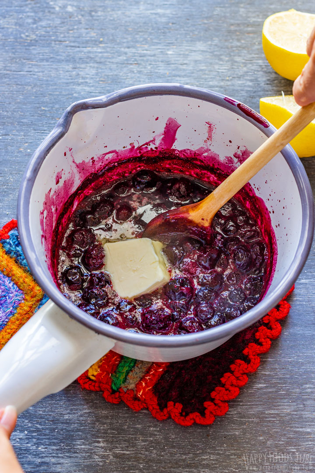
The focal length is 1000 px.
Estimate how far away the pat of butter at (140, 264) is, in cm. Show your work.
Opposite edges: (104, 268), (167, 268)
Actual span ≈ 3.5 cm
Apparent span = 167 - 104 = 63 px
Depth = focal length · actual span / apparent span = 1000 · 3.5 / 63 = 55.6 cm
